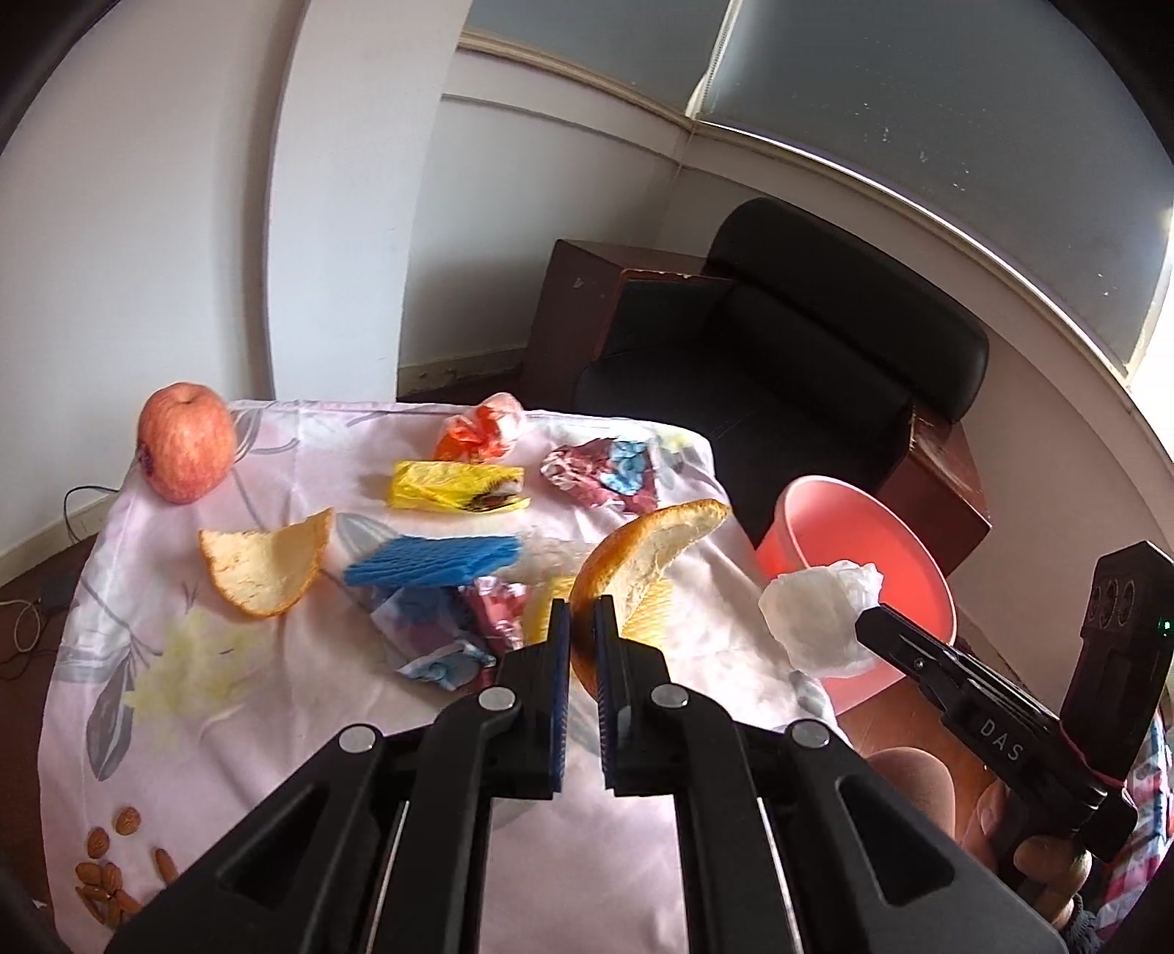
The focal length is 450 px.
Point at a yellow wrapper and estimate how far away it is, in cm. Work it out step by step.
Pixel: (422, 485)
Edges: (389, 484), (521, 489)
Size in the image = sqrt((521 - 389)^2 + (489 - 484)^2) = 132 px
True size: about 9.1 cm
Distance from the camera = focal length * true size / size in the image = 450 * 9.1 / 132 = 31.0 cm
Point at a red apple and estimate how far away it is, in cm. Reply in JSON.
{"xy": [202, 455], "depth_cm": 21.8}
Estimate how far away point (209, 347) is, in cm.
61.4
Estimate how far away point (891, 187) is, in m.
0.809
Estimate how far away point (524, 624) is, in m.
0.221
